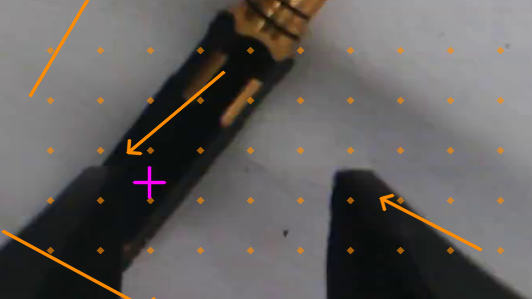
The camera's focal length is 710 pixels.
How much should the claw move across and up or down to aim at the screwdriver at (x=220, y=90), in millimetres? 1 millimetre left, 13 millimetres up.
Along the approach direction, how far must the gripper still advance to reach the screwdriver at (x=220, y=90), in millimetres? 26 millimetres.
